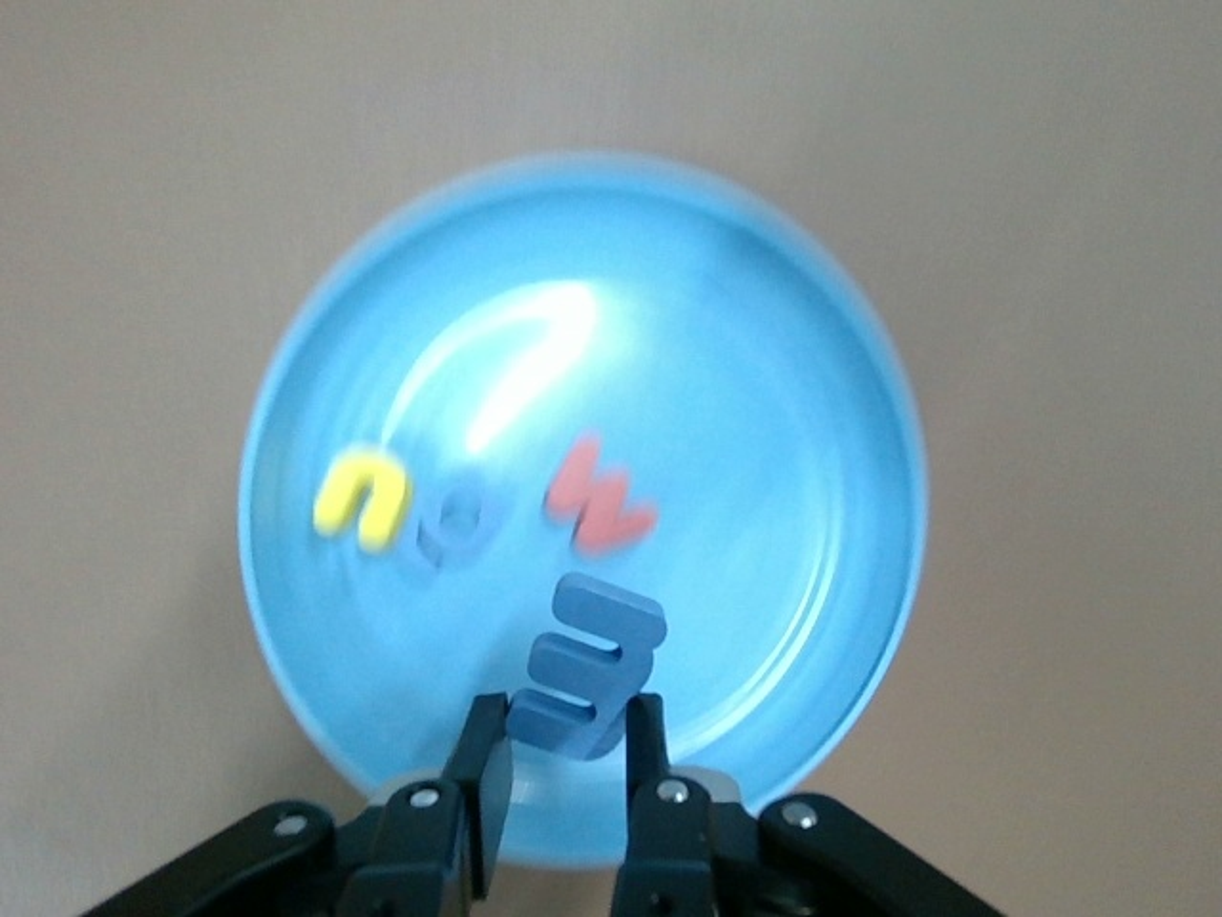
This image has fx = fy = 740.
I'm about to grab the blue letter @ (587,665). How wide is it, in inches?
approximately 0.9 in
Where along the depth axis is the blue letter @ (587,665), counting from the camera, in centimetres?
approximately 14.6 cm
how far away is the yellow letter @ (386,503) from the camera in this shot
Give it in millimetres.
approximately 205 mm
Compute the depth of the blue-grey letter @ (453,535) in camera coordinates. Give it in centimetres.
approximately 21.7 cm
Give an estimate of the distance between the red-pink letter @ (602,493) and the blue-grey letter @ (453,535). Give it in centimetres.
approximately 4.6 cm
